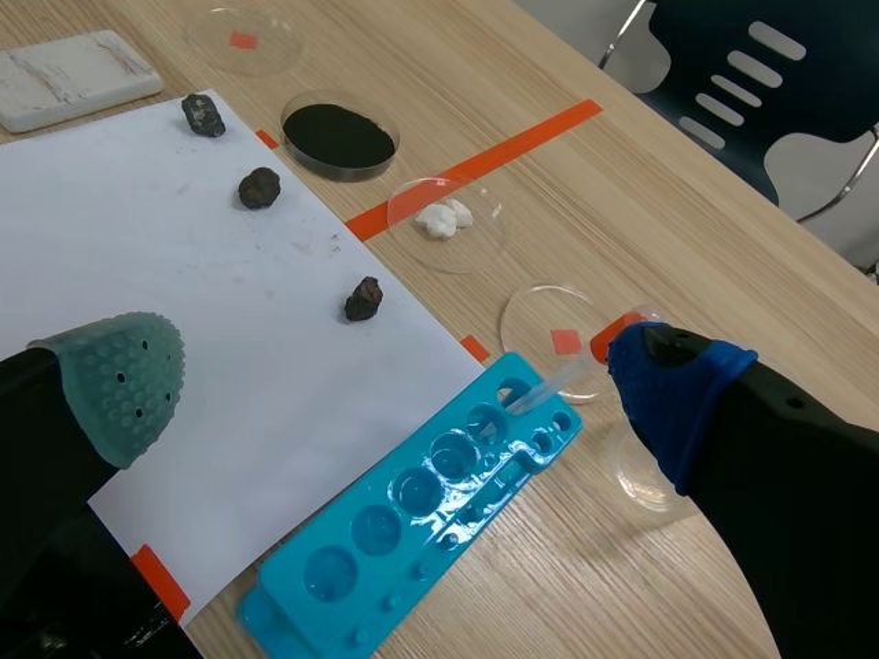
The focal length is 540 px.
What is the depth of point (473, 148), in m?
0.459
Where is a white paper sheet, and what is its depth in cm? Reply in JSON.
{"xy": [124, 218], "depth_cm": 32.6}
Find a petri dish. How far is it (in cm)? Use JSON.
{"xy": [471, 250], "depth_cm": 39.6}
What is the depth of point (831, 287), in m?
0.508
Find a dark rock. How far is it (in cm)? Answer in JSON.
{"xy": [261, 186], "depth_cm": 34.9}
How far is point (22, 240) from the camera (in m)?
0.300
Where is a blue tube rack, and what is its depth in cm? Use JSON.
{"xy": [334, 591], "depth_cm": 19.9}
